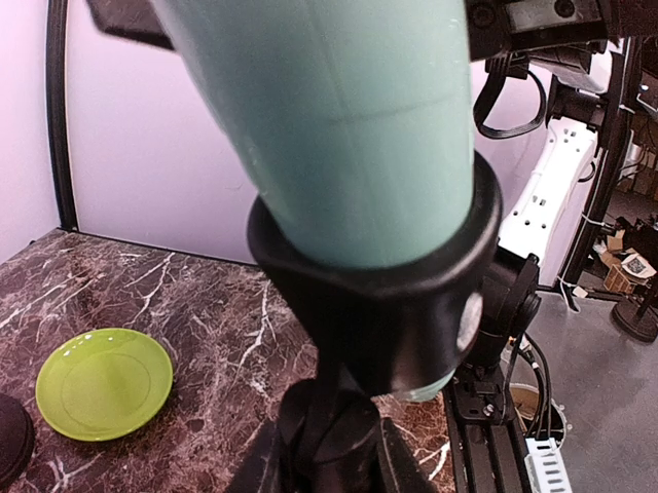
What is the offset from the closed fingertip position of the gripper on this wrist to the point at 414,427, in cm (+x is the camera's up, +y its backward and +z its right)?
(-12.2, -21.3, 9.0)

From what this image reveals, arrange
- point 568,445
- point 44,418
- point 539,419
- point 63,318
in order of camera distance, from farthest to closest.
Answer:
point 63,318, point 539,419, point 568,445, point 44,418

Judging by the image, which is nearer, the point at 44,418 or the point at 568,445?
the point at 44,418

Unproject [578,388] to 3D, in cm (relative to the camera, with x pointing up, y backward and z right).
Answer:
(-18.2, -34.6, 33.4)

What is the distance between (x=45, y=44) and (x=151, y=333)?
592 mm

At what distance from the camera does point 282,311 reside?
451 millimetres

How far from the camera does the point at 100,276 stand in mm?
460

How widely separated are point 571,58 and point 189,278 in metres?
0.51

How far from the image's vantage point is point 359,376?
0.07 meters

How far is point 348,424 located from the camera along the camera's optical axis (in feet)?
0.23

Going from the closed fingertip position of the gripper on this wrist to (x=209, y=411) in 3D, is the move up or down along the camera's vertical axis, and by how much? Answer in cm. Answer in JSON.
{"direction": "down", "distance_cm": 10.2}

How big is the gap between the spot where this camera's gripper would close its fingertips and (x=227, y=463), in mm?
222

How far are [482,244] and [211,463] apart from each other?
297mm

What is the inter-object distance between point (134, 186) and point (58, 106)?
9.47 inches

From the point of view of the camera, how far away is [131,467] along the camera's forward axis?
0.23 meters

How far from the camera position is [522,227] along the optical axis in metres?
0.32

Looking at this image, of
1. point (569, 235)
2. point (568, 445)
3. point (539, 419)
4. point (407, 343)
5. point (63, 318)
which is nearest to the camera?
point (407, 343)

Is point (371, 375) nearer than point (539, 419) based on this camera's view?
Yes

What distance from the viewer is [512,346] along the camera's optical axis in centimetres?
39.3

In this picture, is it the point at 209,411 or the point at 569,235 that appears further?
the point at 569,235

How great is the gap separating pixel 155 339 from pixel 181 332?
3.3 centimetres

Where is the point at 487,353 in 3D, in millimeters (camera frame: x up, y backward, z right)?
(-116, -344, 183)

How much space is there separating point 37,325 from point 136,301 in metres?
0.14

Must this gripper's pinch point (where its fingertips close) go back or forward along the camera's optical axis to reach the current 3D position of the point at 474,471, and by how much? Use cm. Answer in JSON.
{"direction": "forward", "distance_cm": 16.4}

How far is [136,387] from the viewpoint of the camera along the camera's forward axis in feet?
0.98

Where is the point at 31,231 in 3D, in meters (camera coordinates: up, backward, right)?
(0.032, -0.533, -0.569)

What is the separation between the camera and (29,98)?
45.8 cm
